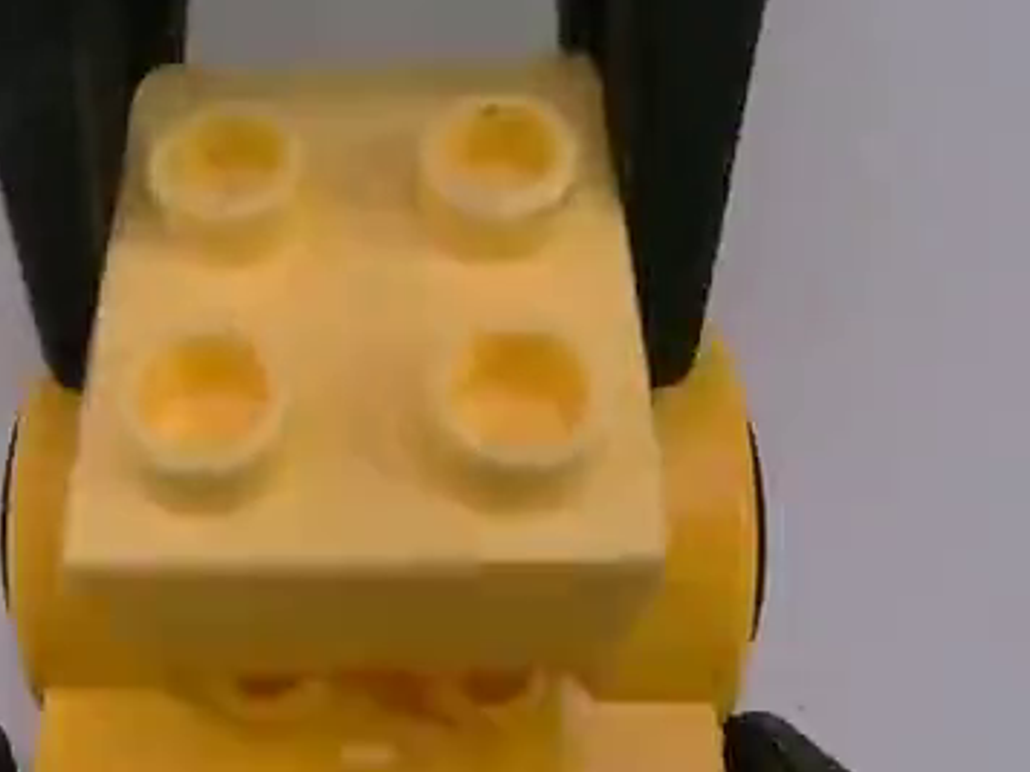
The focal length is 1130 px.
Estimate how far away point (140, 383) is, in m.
0.065
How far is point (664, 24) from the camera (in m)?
0.065
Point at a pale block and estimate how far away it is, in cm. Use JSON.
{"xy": [363, 348], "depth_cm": 6.7}
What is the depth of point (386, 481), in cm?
6.3
